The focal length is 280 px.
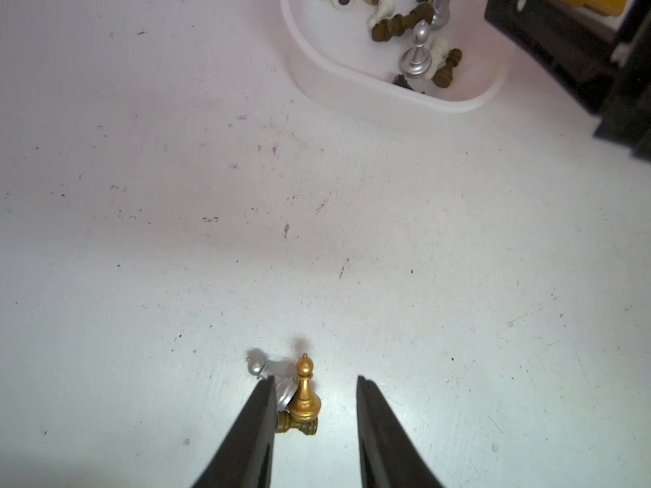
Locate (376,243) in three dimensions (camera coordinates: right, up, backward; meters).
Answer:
(0.043, 0.001, -0.237)

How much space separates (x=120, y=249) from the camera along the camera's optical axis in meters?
0.198

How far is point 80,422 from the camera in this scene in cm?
18.7

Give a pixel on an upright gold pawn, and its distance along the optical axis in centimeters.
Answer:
(304, 390), 20.9 centimeters

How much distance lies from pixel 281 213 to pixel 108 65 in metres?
0.170

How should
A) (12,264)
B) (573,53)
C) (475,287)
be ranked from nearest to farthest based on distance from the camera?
(573,53)
(12,264)
(475,287)

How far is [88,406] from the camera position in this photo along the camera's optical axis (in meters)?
0.189

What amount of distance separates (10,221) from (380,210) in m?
0.276

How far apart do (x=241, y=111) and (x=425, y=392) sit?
0.268 meters

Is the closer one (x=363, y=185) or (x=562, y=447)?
(x=363, y=185)

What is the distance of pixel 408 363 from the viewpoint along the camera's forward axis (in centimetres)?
23.6

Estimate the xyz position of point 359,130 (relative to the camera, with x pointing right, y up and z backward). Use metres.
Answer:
(0.029, 0.093, -0.239)

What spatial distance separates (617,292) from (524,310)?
106 mm

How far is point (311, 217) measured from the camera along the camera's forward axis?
0.227 meters

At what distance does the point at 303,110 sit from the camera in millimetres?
230

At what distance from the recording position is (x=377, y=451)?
0.229 feet

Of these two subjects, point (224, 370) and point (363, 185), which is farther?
point (363, 185)

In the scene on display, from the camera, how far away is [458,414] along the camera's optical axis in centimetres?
24.3
